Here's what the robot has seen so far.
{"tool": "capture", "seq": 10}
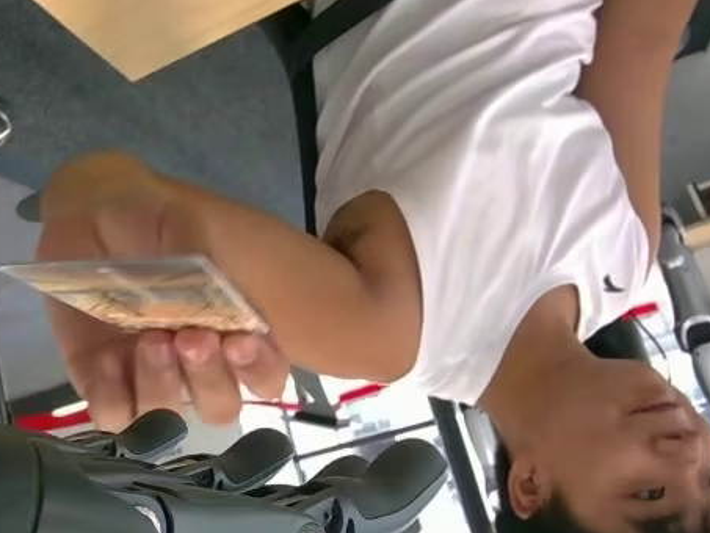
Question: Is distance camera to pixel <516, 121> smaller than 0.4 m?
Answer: No

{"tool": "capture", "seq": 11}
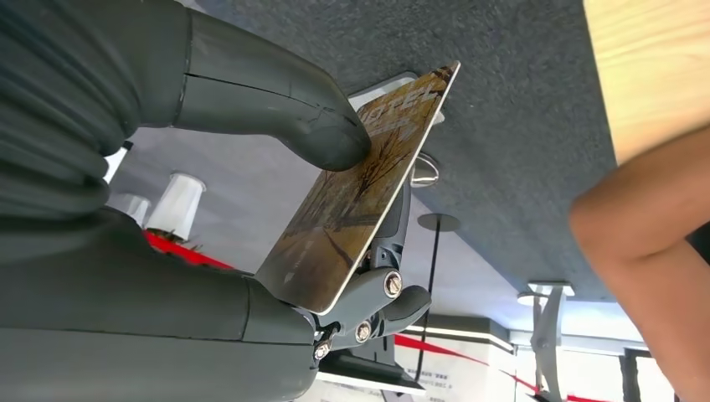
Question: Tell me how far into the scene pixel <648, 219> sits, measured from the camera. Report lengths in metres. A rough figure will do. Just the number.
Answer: 0.37

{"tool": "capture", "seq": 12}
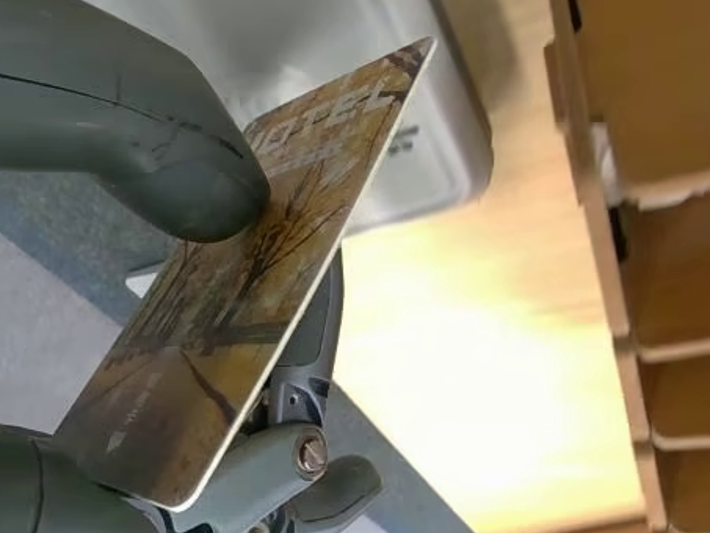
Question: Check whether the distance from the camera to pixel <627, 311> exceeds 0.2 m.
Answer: No

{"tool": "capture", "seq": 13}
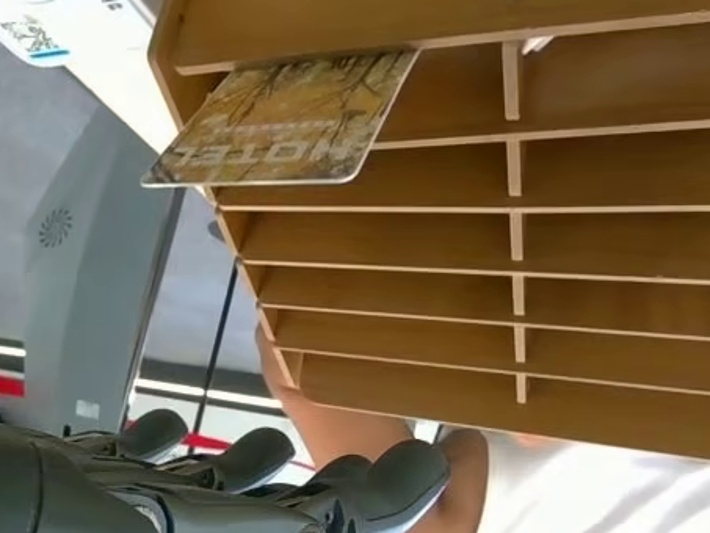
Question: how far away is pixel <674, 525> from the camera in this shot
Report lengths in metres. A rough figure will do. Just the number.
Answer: 0.70

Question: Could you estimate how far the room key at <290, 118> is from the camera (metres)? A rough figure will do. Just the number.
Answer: 0.17

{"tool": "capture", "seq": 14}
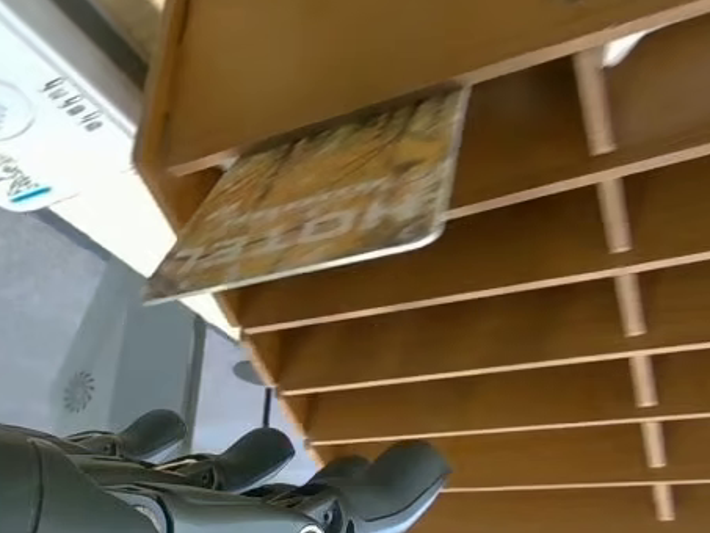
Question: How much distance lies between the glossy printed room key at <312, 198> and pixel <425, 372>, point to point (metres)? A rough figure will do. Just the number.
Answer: 0.09

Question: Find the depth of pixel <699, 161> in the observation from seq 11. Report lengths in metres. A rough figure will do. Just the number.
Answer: 0.33

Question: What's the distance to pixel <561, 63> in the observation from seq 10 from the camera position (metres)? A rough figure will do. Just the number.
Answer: 0.74

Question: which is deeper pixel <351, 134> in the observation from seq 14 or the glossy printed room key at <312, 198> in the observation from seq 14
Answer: pixel <351, 134> in the observation from seq 14

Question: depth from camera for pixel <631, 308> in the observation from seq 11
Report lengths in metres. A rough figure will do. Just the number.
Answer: 0.44

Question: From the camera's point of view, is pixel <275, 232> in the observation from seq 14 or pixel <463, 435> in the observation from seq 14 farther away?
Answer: pixel <463, 435> in the observation from seq 14

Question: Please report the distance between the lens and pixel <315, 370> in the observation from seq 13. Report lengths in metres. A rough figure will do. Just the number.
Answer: 0.31

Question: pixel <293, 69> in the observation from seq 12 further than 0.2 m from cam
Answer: No

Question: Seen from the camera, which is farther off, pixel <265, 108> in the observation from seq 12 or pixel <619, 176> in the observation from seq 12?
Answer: pixel <265, 108> in the observation from seq 12

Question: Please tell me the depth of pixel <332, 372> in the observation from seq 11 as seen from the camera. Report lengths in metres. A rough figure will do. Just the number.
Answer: 0.89

